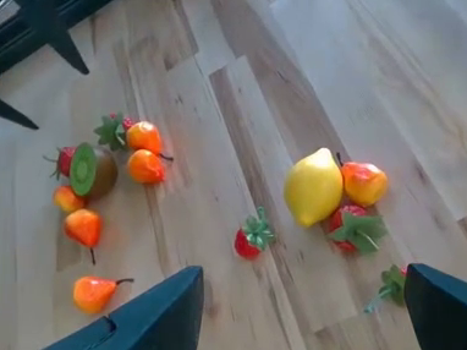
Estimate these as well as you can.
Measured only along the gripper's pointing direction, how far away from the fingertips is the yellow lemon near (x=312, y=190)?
I'd say 6.8 in.
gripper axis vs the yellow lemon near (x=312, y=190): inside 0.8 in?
no
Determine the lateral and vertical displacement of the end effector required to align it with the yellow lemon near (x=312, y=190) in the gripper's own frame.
It's 0.6 in right and 1.2 in down.
